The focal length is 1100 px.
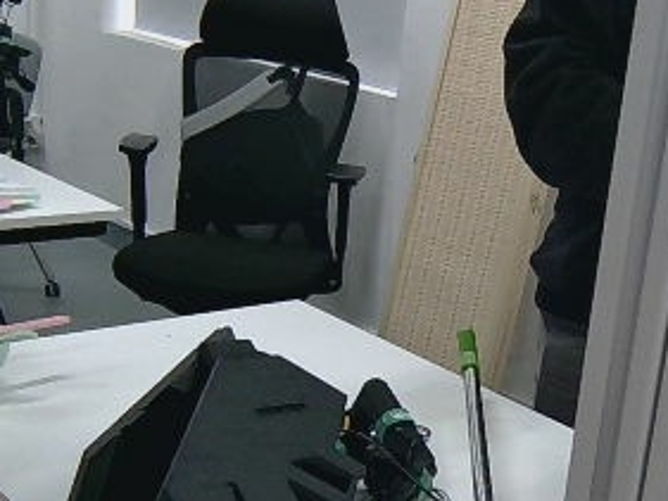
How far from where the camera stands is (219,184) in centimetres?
325.7

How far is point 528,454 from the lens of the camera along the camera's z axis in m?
1.23

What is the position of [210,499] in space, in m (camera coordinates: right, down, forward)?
(-0.090, 0.182, 0.811)

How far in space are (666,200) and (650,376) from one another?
2.19 inches

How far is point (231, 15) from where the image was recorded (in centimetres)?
325.7

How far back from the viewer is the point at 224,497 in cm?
82.1

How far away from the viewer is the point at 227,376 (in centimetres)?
92.1

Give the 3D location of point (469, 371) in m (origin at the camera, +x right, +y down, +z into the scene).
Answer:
(0.154, 0.139, 1.250)

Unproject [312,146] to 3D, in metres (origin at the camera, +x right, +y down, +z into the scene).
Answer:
(-0.057, -0.300, 3.259)

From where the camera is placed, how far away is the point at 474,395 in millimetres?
1193

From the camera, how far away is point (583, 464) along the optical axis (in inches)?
14.15

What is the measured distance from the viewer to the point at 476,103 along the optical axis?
2.75 meters

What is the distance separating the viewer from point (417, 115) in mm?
3201
